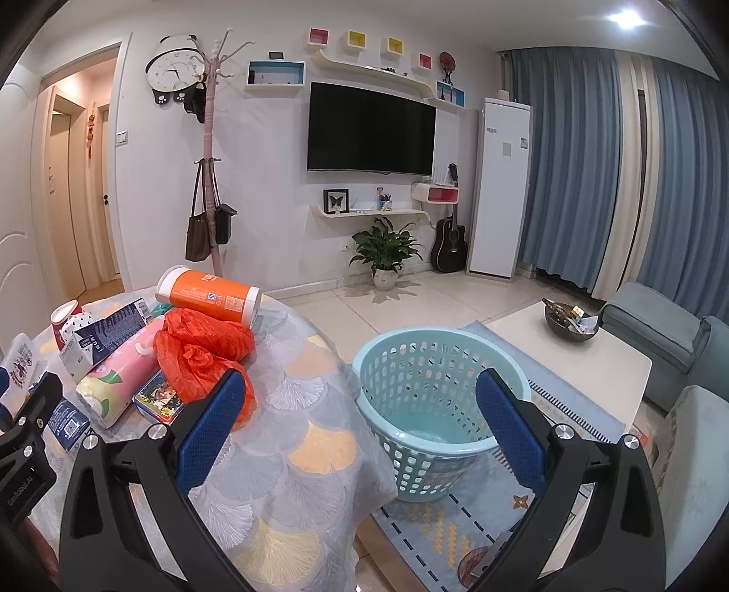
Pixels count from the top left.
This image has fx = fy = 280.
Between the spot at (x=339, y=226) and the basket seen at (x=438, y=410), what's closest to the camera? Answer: basket seen at (x=438, y=410)
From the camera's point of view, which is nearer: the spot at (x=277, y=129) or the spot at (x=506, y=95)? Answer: spot at (x=277, y=129)
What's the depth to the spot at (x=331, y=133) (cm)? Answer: 163
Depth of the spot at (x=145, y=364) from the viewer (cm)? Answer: 20
